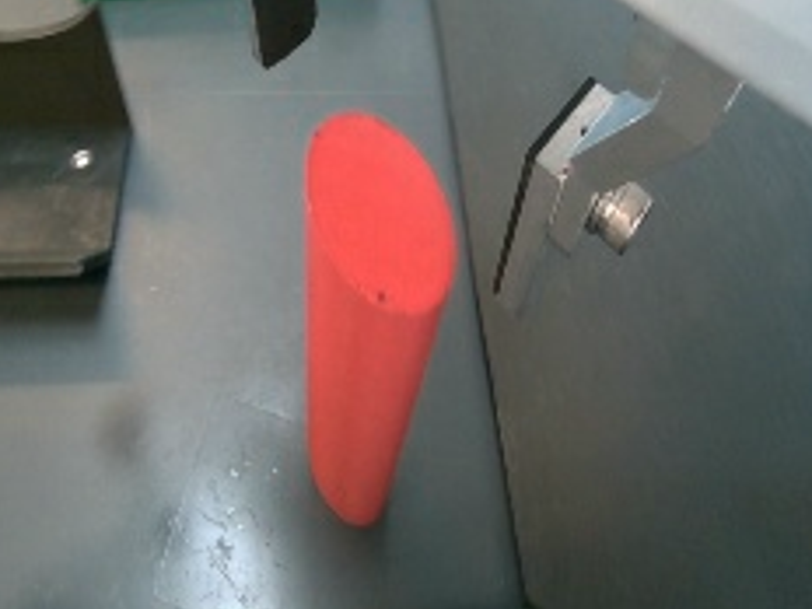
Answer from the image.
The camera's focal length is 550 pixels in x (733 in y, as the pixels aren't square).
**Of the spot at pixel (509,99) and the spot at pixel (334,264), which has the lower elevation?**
the spot at pixel (509,99)

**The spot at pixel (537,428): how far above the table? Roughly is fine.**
25 mm

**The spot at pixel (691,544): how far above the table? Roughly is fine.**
64 mm

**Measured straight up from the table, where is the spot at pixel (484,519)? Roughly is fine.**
0 mm

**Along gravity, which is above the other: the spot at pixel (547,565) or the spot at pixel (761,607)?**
the spot at pixel (761,607)

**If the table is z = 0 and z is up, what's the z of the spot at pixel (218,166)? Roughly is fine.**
0 mm

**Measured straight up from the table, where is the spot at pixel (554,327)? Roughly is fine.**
38 mm

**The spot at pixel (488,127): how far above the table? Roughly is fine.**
26 mm

